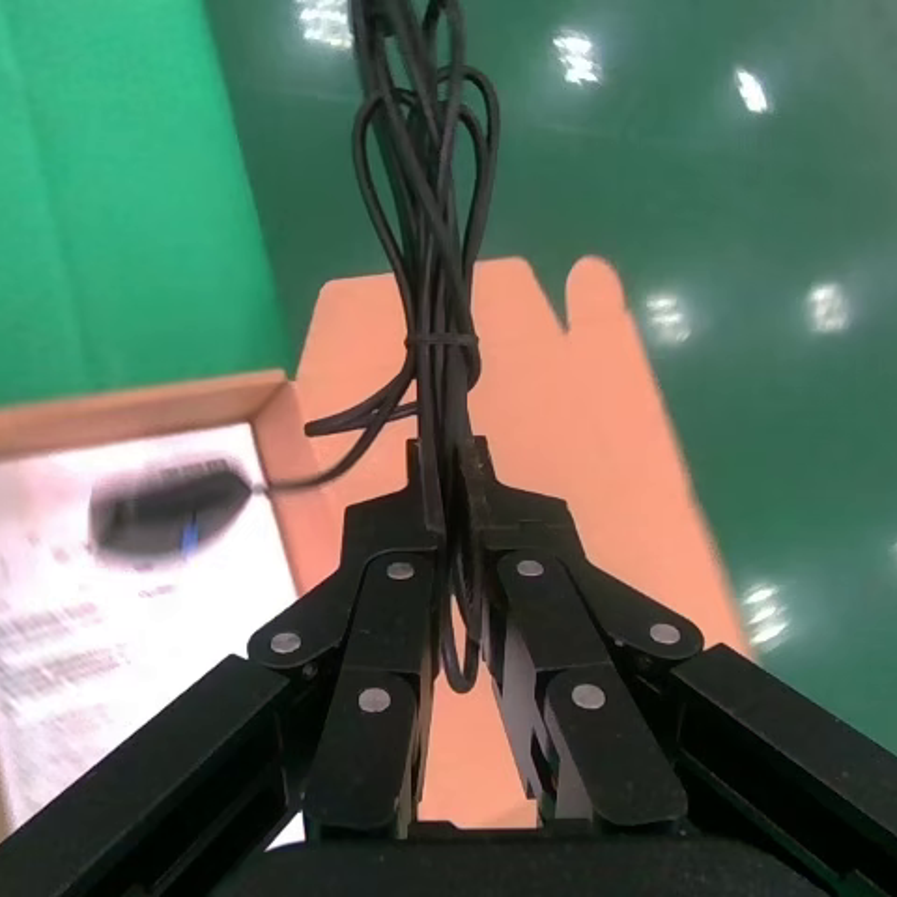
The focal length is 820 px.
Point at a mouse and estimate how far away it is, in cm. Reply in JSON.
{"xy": [157, 514], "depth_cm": 37.5}
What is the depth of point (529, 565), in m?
0.115
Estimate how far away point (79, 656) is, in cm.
34.2
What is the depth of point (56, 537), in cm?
35.3
